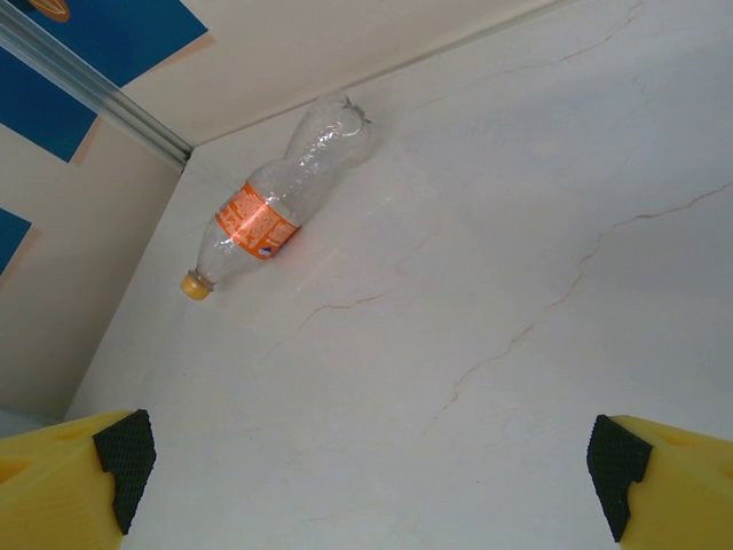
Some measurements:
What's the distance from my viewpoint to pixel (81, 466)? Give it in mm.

Approx. 73 millimeters

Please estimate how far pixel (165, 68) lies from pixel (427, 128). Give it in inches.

Approx. 17.2 inches

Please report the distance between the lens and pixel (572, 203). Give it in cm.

Approx. 30.4 centimeters

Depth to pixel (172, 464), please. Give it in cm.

Approx. 42.1 centimeters

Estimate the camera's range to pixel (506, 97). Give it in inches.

Approx. 15.2 inches

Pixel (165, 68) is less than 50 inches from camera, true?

Yes

